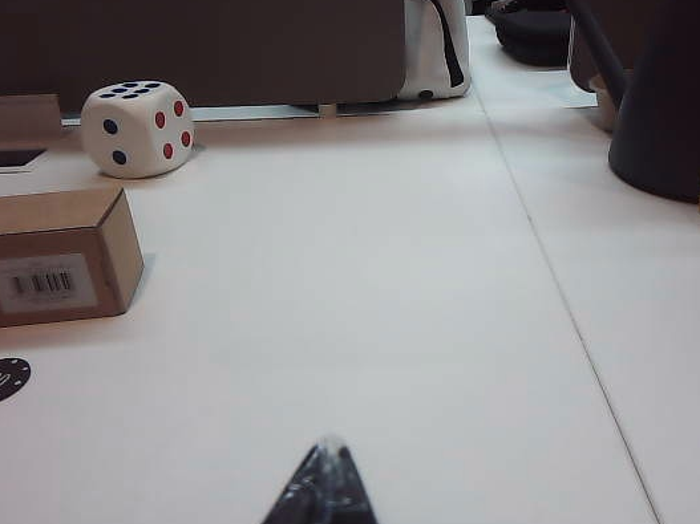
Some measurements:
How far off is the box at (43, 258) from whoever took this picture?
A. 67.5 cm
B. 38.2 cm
B
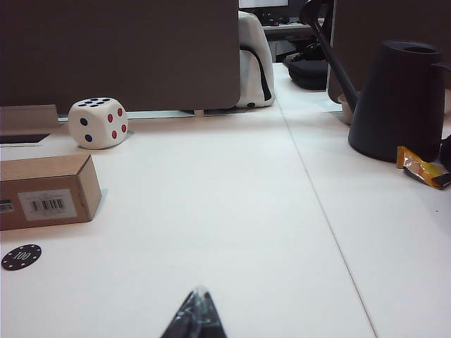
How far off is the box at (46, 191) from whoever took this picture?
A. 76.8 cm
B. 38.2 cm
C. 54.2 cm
B
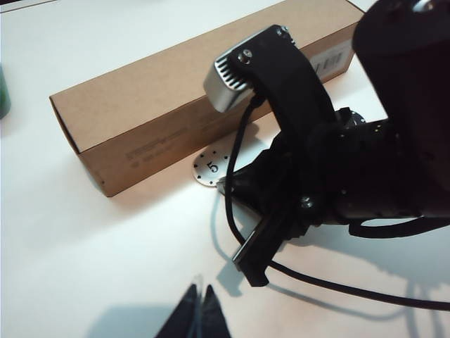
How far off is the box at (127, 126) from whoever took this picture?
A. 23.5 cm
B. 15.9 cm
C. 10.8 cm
A
